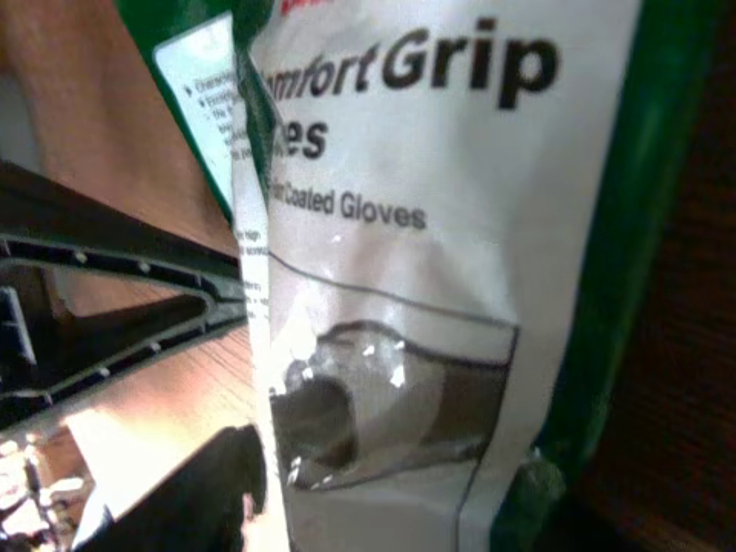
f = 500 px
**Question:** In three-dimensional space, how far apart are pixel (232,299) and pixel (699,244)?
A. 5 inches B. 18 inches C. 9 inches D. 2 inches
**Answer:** A. 5 inches

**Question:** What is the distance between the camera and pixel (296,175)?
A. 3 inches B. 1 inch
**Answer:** A. 3 inches

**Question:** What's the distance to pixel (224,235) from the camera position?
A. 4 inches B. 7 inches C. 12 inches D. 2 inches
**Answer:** B. 7 inches

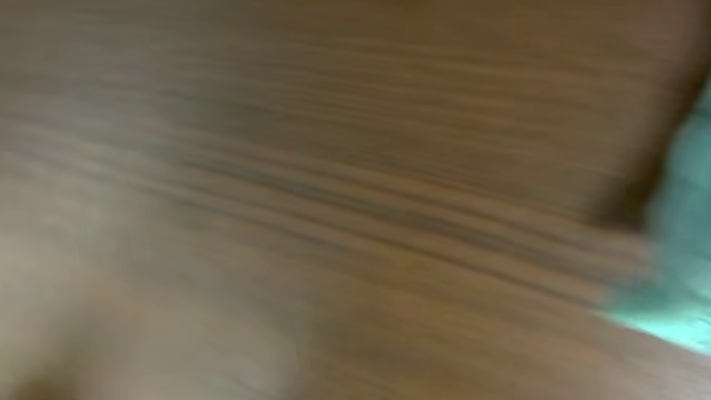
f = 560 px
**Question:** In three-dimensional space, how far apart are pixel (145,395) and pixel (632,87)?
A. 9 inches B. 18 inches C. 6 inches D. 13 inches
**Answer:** D. 13 inches

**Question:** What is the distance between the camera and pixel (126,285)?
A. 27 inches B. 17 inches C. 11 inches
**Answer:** C. 11 inches

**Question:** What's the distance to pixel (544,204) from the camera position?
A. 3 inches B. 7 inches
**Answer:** B. 7 inches

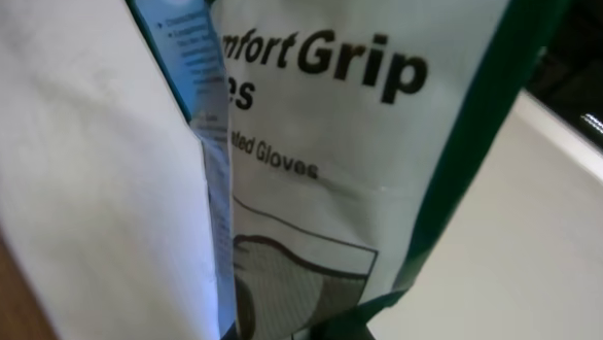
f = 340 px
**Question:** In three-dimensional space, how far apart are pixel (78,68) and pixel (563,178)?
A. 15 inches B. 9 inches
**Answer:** A. 15 inches

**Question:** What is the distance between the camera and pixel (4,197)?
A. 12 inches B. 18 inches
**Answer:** A. 12 inches

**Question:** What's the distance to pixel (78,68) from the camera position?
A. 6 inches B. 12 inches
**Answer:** B. 12 inches

